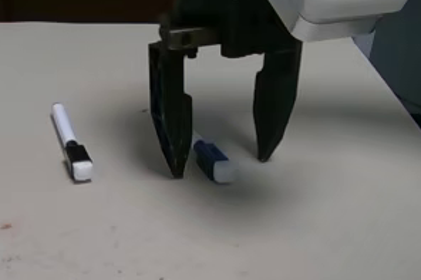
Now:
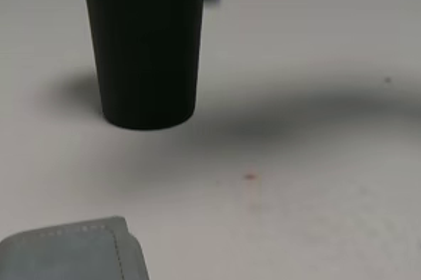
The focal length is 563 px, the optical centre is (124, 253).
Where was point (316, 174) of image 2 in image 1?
[72, 216]
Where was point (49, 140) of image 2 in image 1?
out of view
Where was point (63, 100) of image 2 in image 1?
out of view
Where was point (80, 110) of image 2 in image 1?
out of view
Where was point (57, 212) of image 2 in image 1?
out of view
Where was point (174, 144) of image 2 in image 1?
out of view
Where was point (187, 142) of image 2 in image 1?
out of view
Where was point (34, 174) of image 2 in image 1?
out of view
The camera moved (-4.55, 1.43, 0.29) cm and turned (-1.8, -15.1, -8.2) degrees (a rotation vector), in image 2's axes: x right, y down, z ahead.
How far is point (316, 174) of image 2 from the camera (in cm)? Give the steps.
In image 1: (72, 216)
Lens distortion: small
With the camera's turn undone = (72, 216) rotated by (1.8, 15.1, 8.2) degrees = (228, 201)
Parallax in x = 228 - 316 = -88 px
Pixels from centre = 228 - 124 = 104 px
Depth = (focal length * move right - pixels from centre * move ahead) / parallax = (563 * (-4.55) - 104 * 0.29) / (-88) = (-2561.65 - 30.16) / (-88) = -2591.81 / (-88) = 29.5 cm
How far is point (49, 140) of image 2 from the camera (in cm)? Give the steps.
In image 1: out of view, so can't triangulate
Depth ~ 34.3 cm
